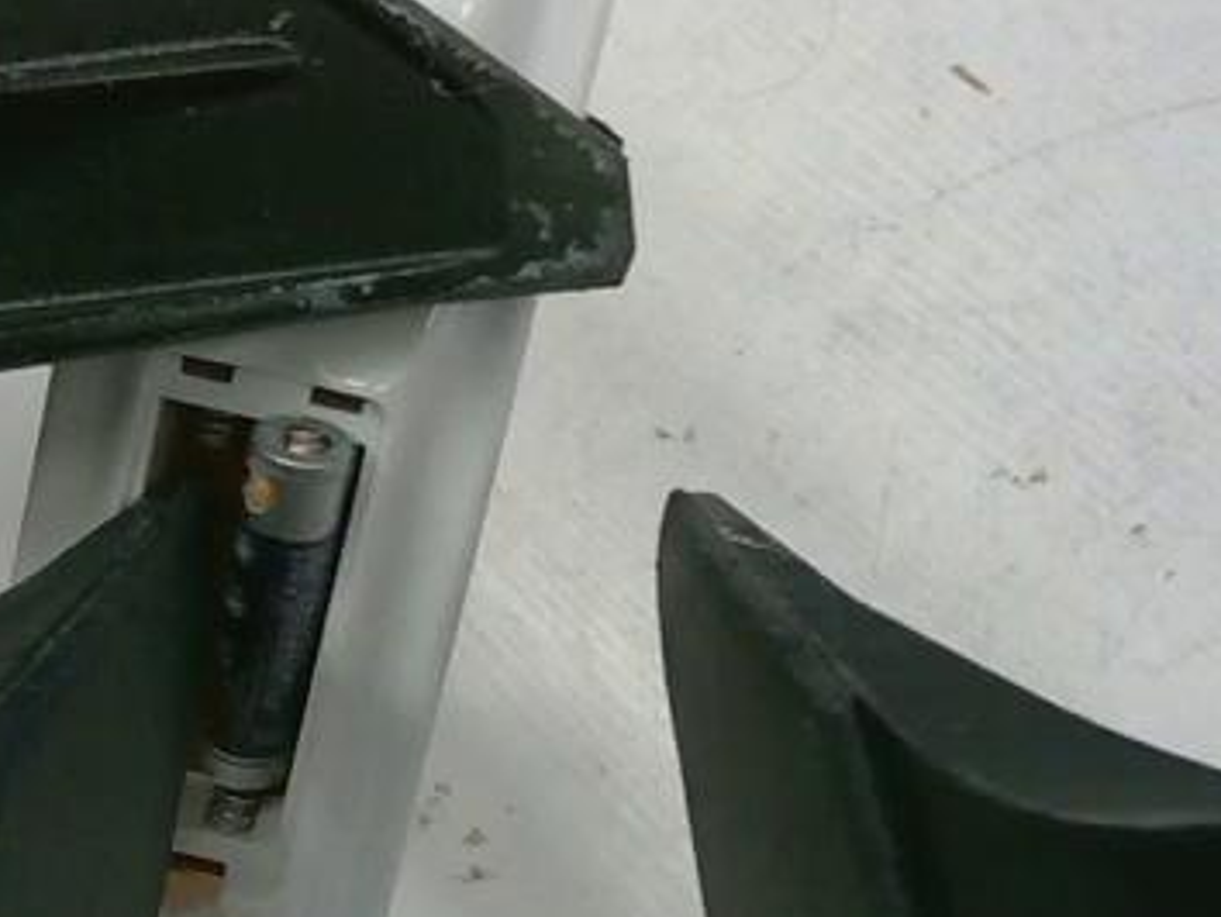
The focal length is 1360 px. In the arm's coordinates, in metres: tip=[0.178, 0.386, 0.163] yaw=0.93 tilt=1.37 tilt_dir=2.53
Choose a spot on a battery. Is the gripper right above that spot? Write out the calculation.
Battery: at (298, 484)
Going straight down, the gripper lands at: (428, 521)
Offset right in the image ≈ -0.010 m
Offset up in the image ≈ -0.002 m
Image right, in the arm's axes = (cos(yaw), sin(yaw)) = (cos(0.93), sin(0.93)) = (0.598, 0.802)
Image up, in the arm's axes = (-sin(yaw), cos(yaw)) = (-0.802, 0.598)
Move = offset right × image right + offset up × image up = -0.010 × (0.598, 0.802) + (-0.002) × (-0.802, 0.598) = (-0.004, -0.009) m
Goal = tip + move = (0.178, 0.386) + (-0.004, -0.009) = (0.174, 0.377) m
Distance to move = √((-0.004)² + (-0.009)²) = 0.010 m
Lined up (within 0.02 m)? 0.010 < 0.02, so yes
